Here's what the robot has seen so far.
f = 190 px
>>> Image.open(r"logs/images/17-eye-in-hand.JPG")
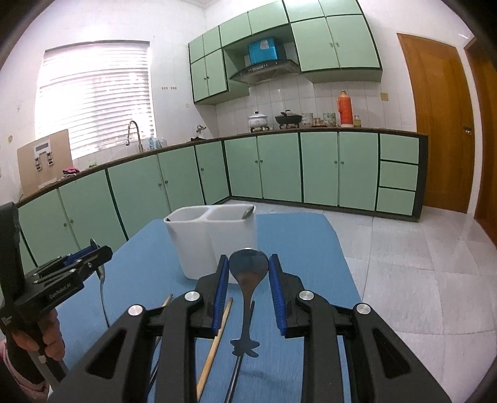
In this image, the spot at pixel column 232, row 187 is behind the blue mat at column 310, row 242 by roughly 1.93 m.
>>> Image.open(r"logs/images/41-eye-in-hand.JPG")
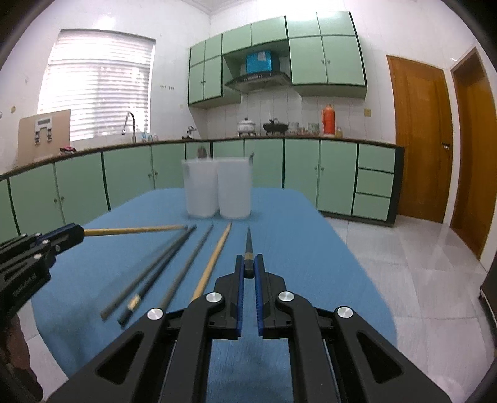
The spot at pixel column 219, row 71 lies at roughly 1.97 m from the camera.
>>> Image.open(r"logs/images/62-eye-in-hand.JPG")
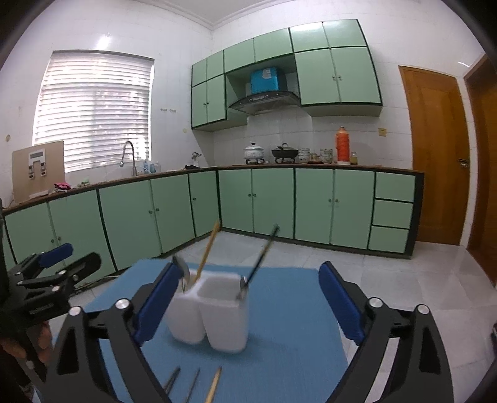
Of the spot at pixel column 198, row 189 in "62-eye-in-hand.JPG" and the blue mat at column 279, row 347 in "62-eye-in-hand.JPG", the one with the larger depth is the spot at pixel column 198, row 189 in "62-eye-in-hand.JPG".
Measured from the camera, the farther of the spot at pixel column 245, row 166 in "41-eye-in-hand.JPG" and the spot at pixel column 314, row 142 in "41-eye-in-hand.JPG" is the spot at pixel column 314, row 142 in "41-eye-in-hand.JPG".
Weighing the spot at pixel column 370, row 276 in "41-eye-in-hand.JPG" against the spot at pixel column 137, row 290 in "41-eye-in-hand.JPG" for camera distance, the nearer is the spot at pixel column 137, row 290 in "41-eye-in-hand.JPG".
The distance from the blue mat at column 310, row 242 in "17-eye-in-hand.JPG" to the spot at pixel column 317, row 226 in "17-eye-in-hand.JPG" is 0.08 m.
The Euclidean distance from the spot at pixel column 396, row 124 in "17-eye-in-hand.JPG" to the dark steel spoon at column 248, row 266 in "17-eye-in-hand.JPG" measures 2.23 m.
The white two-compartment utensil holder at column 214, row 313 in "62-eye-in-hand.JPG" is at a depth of 0.24 m.
